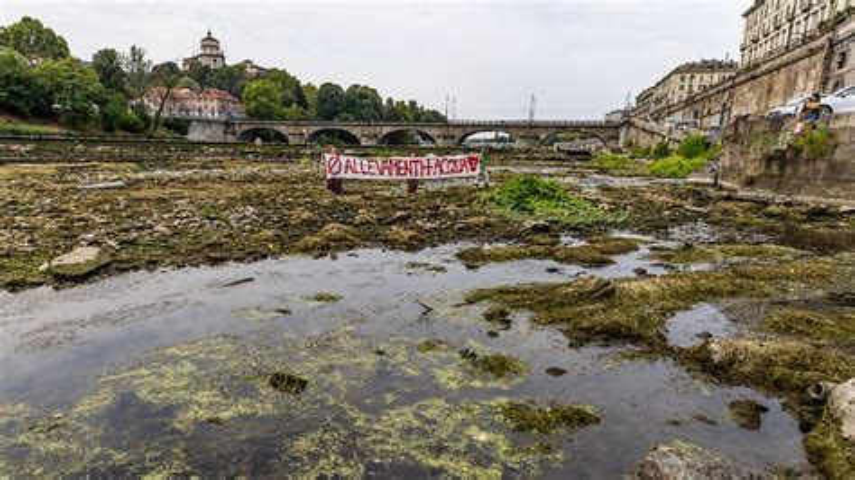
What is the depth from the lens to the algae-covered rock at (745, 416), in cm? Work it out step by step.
Edges: (728, 404), (761, 421)
Actual span parallel to the image plane ≈ 33.1 cm
Apparent span = √((761 − 728)² + (421 − 404)²) = 37 px
Focal length ≈ 550 px
Distance = focal length × actual span / apparent span = 550 × 33.1 / 37 = 492.0 cm
